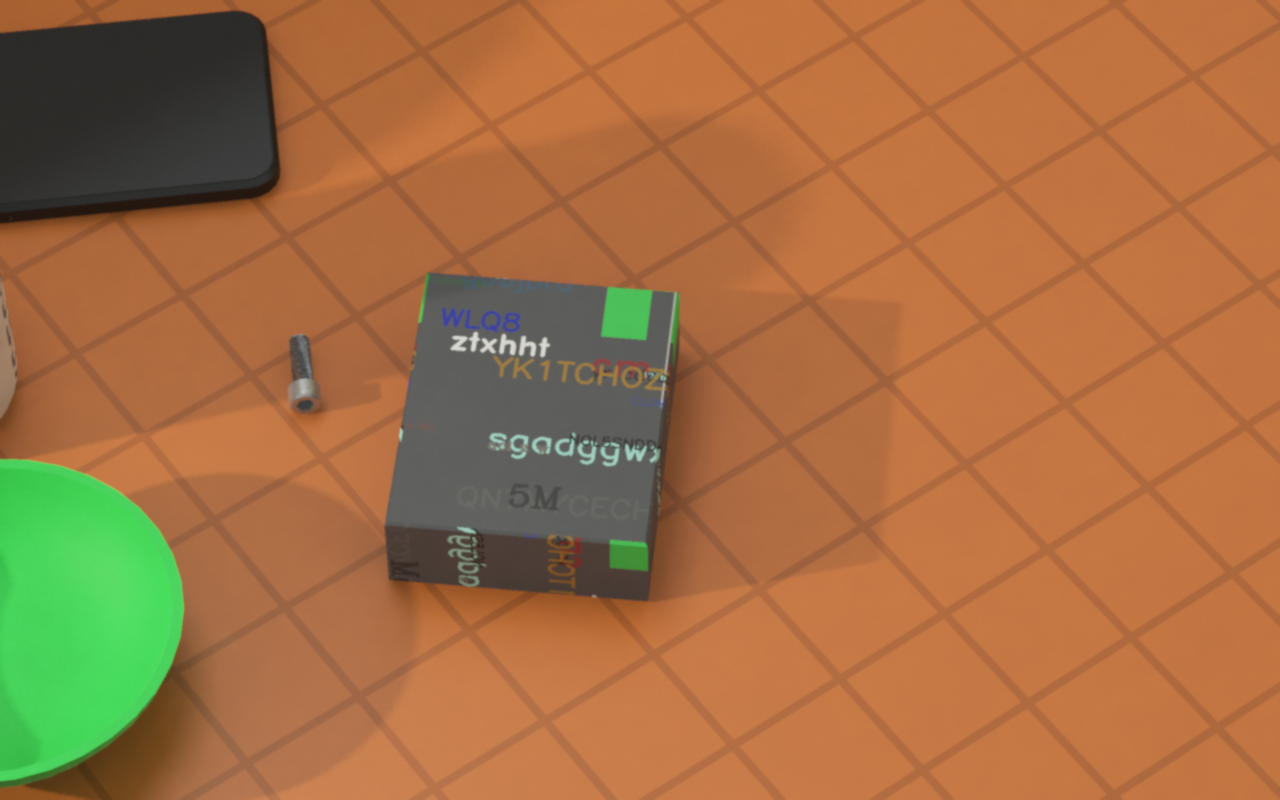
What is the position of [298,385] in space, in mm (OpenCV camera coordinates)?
(-96, -4, 1275)

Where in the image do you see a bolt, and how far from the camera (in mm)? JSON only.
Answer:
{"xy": [302, 377], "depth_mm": 1279}

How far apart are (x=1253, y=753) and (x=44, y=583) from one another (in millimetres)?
331

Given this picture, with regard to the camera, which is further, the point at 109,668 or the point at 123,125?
the point at 123,125

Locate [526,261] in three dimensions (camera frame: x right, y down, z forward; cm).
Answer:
(-3.3, -4.0, 131.3)

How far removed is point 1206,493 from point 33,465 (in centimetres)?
32.4

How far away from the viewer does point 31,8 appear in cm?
137.2

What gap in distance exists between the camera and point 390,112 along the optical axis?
4.420 ft

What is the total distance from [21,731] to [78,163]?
0.194m

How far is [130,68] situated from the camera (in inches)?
53.03

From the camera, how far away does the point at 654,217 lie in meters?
1.323

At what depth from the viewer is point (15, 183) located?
1320 mm

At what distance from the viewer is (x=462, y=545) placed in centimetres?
122.8

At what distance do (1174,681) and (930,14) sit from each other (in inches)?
9.74

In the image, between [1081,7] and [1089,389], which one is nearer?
[1089,389]

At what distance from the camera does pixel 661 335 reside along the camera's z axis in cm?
126.2

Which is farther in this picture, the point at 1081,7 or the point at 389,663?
the point at 1081,7

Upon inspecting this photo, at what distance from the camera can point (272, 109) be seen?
133.9 centimetres
